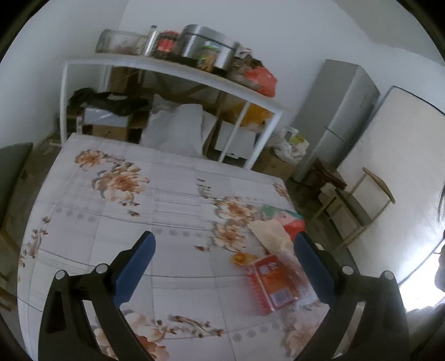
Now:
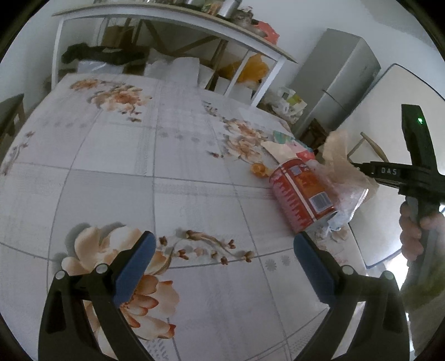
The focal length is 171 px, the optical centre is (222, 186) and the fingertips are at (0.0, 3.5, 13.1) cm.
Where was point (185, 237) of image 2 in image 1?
[174, 320]
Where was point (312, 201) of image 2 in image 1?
[273, 296]
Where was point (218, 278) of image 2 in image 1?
[195, 346]
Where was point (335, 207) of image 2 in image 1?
[294, 299]
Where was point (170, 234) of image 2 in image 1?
[164, 318]
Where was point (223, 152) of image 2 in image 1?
[209, 244]
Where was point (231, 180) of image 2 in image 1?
[213, 273]
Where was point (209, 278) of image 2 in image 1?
[189, 345]
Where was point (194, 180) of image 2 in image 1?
[183, 276]
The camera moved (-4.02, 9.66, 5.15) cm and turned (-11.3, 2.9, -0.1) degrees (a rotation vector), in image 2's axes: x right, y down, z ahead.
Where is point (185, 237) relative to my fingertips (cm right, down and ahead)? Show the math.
Match in image 1: (174, 320)
Lens distortion: too large to triangulate
Depth by eye ≈ 14.6 cm
Right of the camera ≈ -3.3 cm
Down from the camera ≈ 4.6 cm
Offset = (right, down, depth) - fingertips = (-3.3, 4.6, 14.6) - (0.0, 3.5, 13.1) = (-3.3, 1.1, 1.5) cm
Would the fingertips close on that exact spot? maybe
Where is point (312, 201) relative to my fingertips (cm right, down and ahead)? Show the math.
Match in image 1: (273, 296)
Lens distortion: significant, but it mostly cancels in the depth
Without the rotation = (273, 296) rotated by (11.3, -2.9, 0.1) degrees = (259, 252)
Parallax in x = 259 - 312 = -53 px
Pixels from centre = 259 - 222 = 37 px
Depth = (focal length × move right - pixels from centre × move ahead) / parallax = (171 × (-4.02) - 37 × 5.15) / (-53) = (-687.42 - 190.55) / (-53) = -877.97 / (-53) = 16.6 cm
Right of the camera ≈ 9.8 cm
Down from the camera ≈ 1.5 cm
Offset = (right, down, depth) - fingertips = (9.8, 1.5, 16.6) - (0.0, 3.5, 13.1) = (9.8, -2.0, 3.5) cm
Would the fingertips close on that exact spot? no
